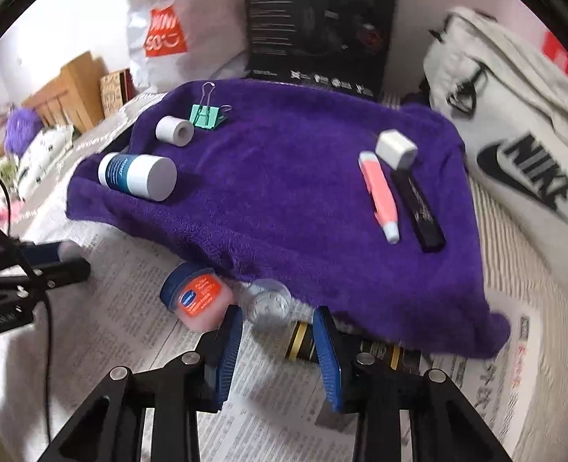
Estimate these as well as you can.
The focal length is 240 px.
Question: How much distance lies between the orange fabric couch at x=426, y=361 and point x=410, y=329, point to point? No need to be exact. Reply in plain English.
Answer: I don't see any orange fabric couch in this image.

Question: From this vantage point, how far off is point x=474, y=335? No need to be exact. Reply in plain English.
Answer: From where the picture was taken, point x=474, y=335 is about 4 inches away.

Question: how far the dark gold-banded bottle at x=302, y=337 from point x=236, y=116
No need to be exact. Reply in plain English.
Answer: Between the dark gold-banded bottle at x=302, y=337 and point x=236, y=116, the distance is 10 inches.

